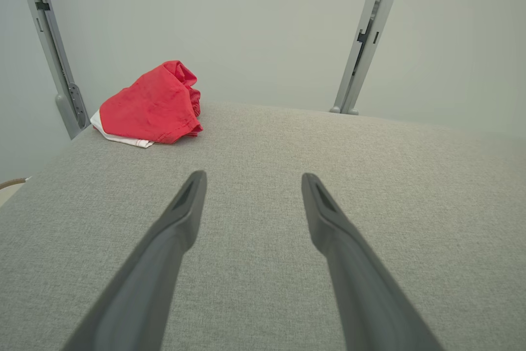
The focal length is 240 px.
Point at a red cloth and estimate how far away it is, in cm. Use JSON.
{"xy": [150, 112], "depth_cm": 36.7}
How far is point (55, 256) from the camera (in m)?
0.221
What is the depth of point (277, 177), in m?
0.318
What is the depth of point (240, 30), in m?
0.753
